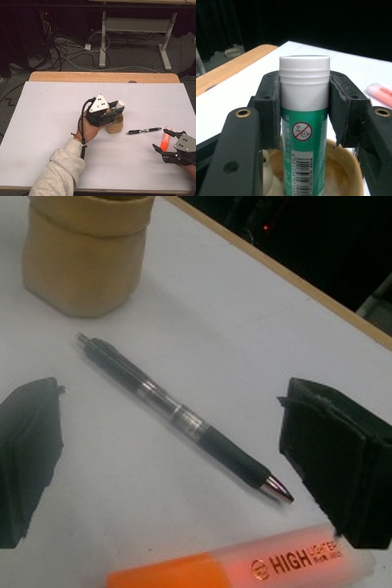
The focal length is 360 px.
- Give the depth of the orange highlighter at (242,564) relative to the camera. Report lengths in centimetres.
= 13.9
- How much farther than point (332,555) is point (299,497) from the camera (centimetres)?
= 3.8
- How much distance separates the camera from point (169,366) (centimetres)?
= 23.2
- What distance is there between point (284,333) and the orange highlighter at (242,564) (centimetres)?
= 22.8
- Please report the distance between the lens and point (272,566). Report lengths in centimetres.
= 14.4
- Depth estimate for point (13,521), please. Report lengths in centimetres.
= 6.4
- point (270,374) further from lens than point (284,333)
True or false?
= False.
